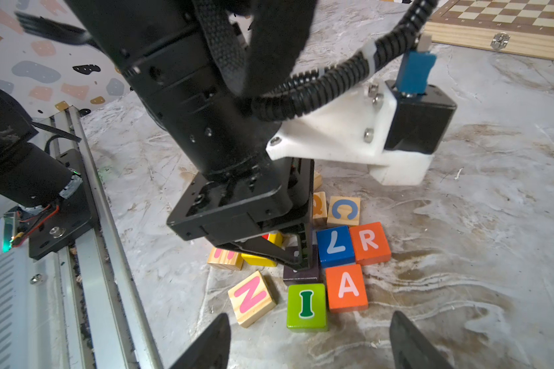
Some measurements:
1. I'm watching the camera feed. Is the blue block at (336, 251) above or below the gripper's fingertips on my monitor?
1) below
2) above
2)
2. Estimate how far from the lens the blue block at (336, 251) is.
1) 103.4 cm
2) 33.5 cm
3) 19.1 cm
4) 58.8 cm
3)
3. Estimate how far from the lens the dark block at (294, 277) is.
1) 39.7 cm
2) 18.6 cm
2)
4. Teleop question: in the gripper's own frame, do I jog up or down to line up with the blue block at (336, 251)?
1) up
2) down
2)
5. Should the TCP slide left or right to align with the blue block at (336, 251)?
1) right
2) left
1)
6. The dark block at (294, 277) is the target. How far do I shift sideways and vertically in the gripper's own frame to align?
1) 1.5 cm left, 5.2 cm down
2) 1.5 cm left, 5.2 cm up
1)
